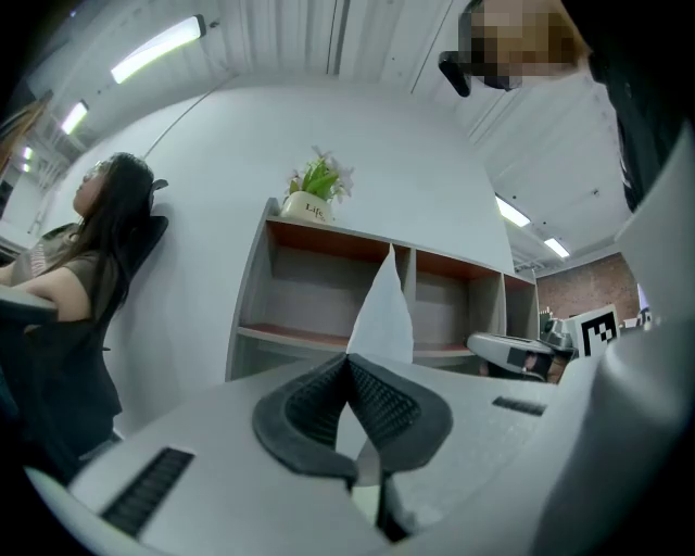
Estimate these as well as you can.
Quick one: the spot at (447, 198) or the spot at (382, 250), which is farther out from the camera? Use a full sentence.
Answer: Measured from the camera, the farther of the spot at (382, 250) and the spot at (447, 198) is the spot at (447, 198).
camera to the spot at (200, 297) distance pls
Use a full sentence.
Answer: The picture puts the spot at (200, 297) at a depth of 13.7 inches.
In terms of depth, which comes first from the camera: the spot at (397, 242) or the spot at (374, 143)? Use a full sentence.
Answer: Comparing the spot at (397, 242) with the spot at (374, 143), the nearer to the camera is the spot at (397, 242).
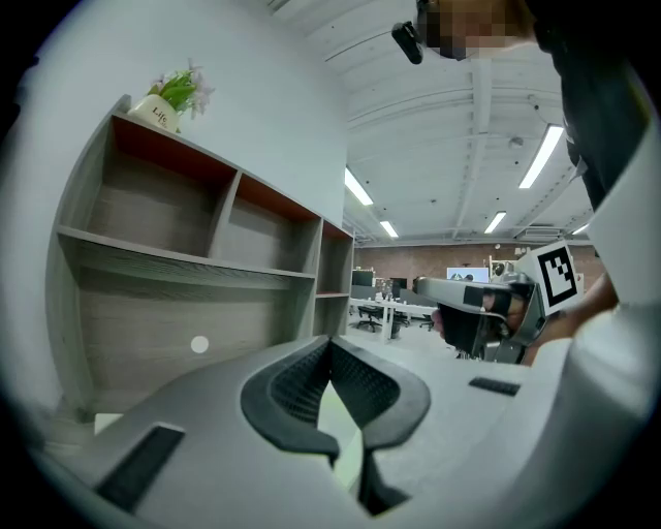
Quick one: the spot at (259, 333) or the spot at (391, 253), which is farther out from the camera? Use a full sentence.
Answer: Measured from the camera, the farther of the spot at (391, 253) and the spot at (259, 333) is the spot at (391, 253).
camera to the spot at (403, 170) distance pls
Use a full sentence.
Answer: The picture puts the spot at (403, 170) at a depth of 98.2 inches.
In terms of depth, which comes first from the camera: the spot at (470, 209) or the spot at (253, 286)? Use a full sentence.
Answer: Comparing the spot at (470, 209) with the spot at (253, 286), the nearer to the camera is the spot at (253, 286).
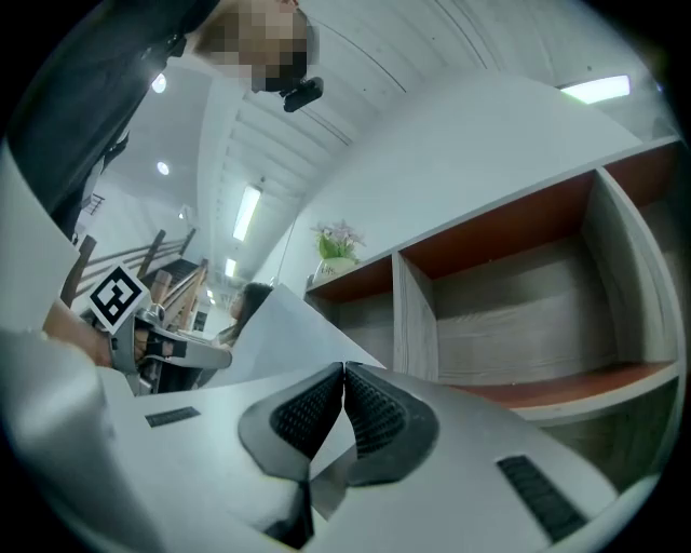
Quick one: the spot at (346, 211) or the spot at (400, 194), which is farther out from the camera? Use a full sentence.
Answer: Measured from the camera, the farther of the spot at (400, 194) and the spot at (346, 211) is the spot at (346, 211).
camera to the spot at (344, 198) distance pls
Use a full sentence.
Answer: The picture puts the spot at (344, 198) at a depth of 33.8 inches.
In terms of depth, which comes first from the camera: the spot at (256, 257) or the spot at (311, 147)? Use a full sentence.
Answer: Comparing the spot at (256, 257) with the spot at (311, 147), the nearer to the camera is the spot at (311, 147).
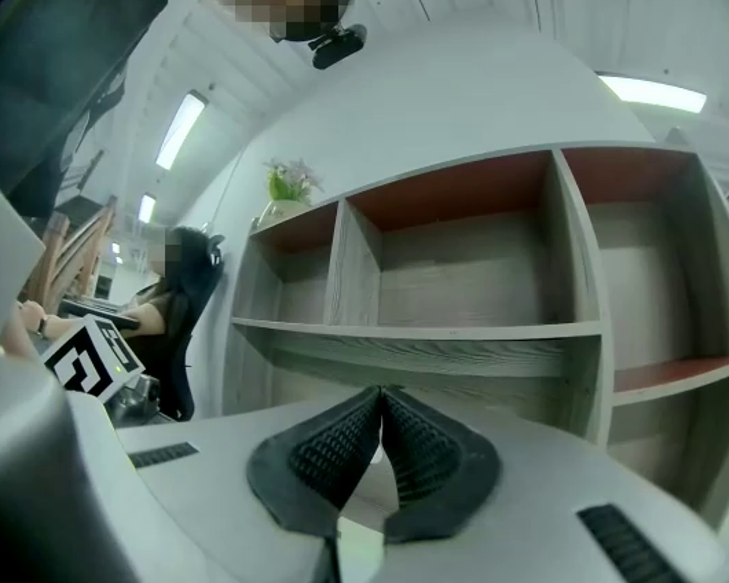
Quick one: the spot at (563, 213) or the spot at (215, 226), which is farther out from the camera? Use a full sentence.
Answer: Measured from the camera, the farther of the spot at (215, 226) and the spot at (563, 213) is the spot at (215, 226).
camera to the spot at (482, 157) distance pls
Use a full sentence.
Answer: The picture puts the spot at (482, 157) at a depth of 8.1 inches.
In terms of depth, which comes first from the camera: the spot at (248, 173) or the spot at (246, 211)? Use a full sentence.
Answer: Comparing the spot at (248, 173) with the spot at (246, 211), the nearer to the camera is the spot at (246, 211).
